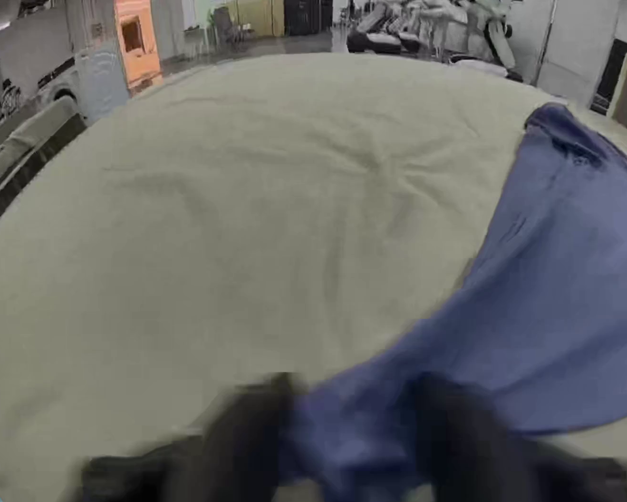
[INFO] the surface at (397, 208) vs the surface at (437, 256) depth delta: 1.2 inches
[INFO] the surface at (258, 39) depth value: 218.9 inches
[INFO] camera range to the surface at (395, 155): 9.3 inches
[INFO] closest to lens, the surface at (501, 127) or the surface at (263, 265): the surface at (263, 265)
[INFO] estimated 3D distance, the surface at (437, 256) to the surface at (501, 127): 12.5 inches
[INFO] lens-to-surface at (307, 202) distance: 7.7 inches
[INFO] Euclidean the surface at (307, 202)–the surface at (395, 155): 4.1 inches
